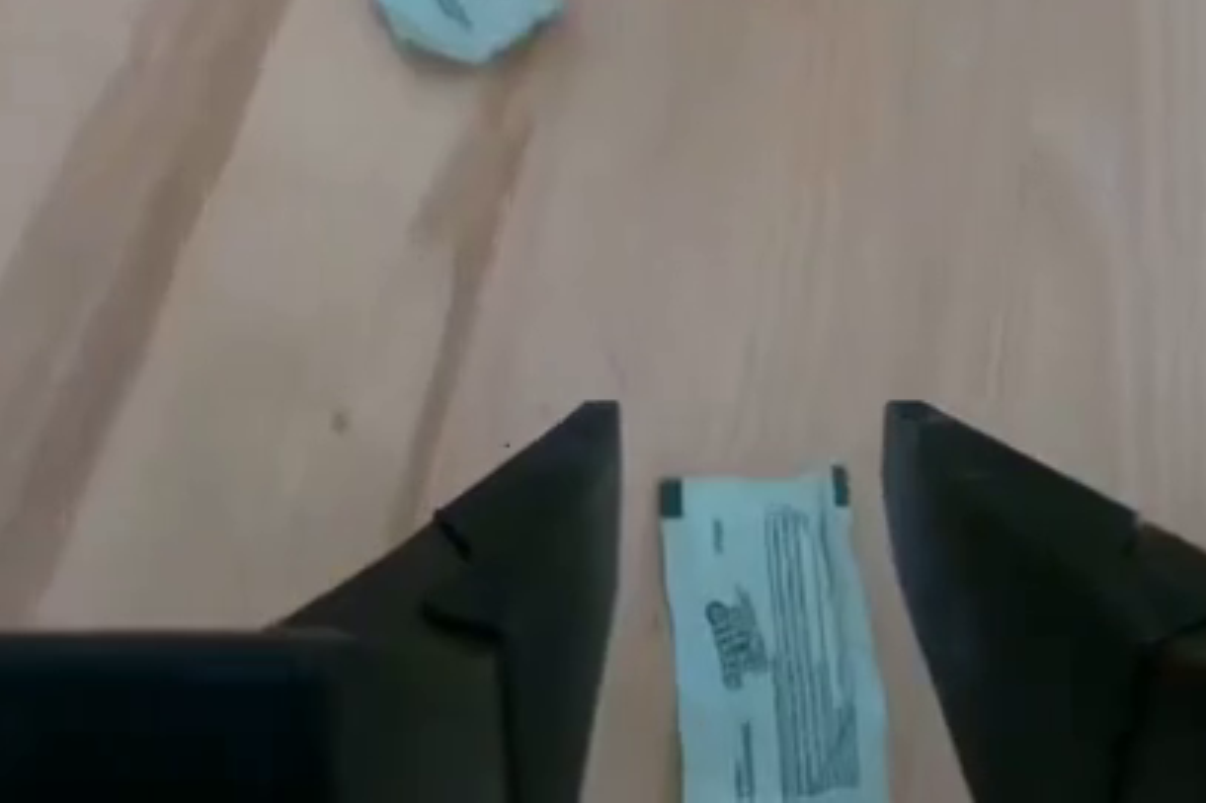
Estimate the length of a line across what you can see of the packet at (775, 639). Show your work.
Physical size ≈ 3.2 cm
Edge pixels: (672, 648), (870, 631)
Size in the image = √((870 - 672)² + (648 - 631)²) = 199 px
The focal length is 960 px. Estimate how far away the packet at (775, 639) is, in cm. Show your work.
Depth = focal length × physical size / size in the image = 960 × 3.2 / 199 = 15.4 cm
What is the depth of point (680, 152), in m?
0.18
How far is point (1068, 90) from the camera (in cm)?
19.6
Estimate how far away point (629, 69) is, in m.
0.18
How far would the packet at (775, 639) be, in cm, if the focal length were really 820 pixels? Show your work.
Depth = focal length × physical size / size in the image = 820 × 3.2 / 199 = 13.2 cm
